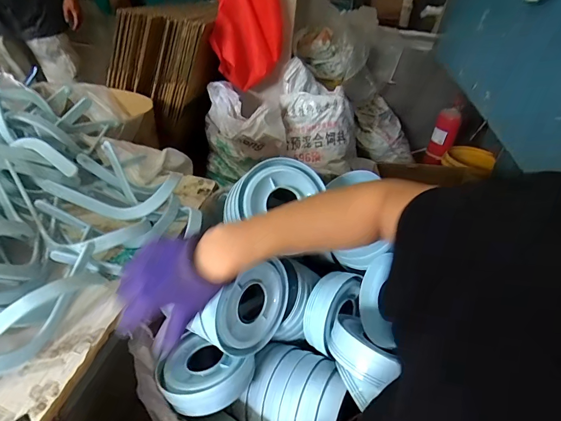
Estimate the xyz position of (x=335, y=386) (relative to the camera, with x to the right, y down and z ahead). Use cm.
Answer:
(8.7, 27.8, 54.8)

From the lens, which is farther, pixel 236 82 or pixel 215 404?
pixel 236 82

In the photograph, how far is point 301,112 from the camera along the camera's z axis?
4.911 feet

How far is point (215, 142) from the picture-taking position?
156.3cm

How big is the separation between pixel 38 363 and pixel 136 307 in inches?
6.86

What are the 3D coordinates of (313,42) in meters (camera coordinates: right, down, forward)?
(0.159, -0.806, 1.652)

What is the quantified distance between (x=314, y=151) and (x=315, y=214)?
3.817ft

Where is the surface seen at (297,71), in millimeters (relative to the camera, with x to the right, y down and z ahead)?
(75, -596, 1479)

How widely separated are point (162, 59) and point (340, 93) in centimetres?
73.6

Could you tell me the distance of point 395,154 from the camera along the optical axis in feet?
6.262

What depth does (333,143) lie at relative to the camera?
152.6 centimetres

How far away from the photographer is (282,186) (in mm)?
574

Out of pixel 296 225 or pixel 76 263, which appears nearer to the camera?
pixel 296 225

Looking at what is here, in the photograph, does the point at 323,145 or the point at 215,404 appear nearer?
the point at 215,404

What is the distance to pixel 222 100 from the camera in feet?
4.868

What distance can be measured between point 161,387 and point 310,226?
0.347 metres

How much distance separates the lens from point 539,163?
842 millimetres

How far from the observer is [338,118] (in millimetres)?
1505

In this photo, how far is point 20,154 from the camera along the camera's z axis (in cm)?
58.6

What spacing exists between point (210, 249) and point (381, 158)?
170.6cm

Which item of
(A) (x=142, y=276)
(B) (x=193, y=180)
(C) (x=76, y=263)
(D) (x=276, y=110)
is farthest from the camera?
(D) (x=276, y=110)

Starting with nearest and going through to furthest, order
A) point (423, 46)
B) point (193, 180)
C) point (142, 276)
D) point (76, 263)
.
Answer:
point (142, 276)
point (76, 263)
point (193, 180)
point (423, 46)

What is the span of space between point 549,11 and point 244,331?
35.90 inches
